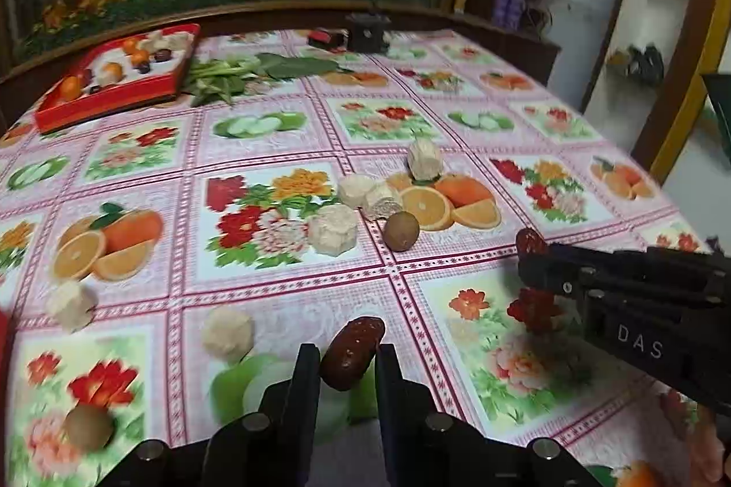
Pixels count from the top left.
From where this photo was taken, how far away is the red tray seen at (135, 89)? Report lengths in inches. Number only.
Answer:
12.0
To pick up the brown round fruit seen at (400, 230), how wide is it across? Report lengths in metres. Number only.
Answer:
0.020
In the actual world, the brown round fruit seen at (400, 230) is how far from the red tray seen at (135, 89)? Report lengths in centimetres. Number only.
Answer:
33.0
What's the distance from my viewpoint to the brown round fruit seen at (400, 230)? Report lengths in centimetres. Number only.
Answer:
19.6
